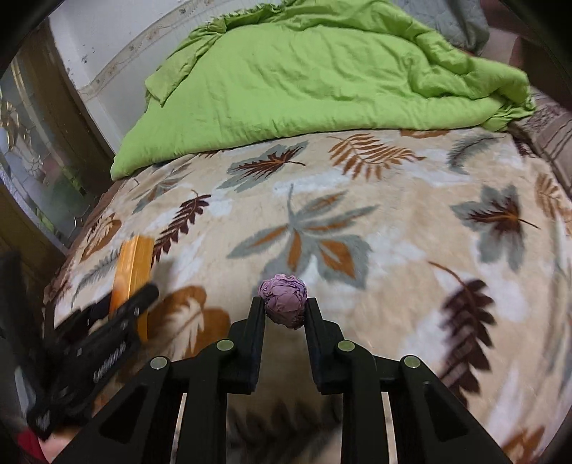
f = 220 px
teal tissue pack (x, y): not visible
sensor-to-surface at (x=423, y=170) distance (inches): 9.5
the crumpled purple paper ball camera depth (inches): 4.4
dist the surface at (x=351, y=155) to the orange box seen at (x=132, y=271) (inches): 12.8
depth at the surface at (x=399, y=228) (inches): 7.8
